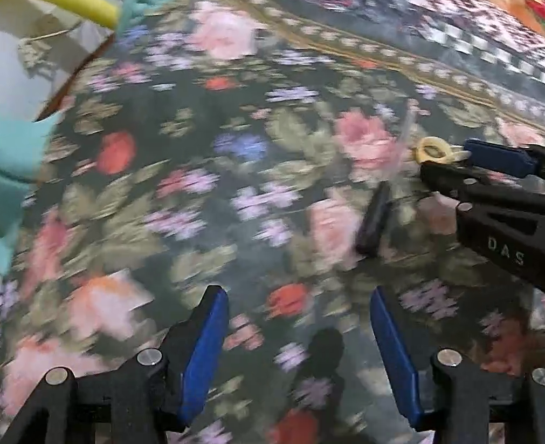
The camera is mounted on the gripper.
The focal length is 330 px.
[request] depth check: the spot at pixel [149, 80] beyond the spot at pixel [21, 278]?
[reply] Yes
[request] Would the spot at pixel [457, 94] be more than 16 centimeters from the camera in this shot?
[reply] Yes
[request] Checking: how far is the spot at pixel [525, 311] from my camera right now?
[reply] 14 centimeters
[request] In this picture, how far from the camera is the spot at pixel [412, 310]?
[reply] 15 centimeters
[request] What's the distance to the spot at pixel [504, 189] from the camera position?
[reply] 13 centimeters
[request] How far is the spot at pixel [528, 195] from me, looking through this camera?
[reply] 12 centimeters
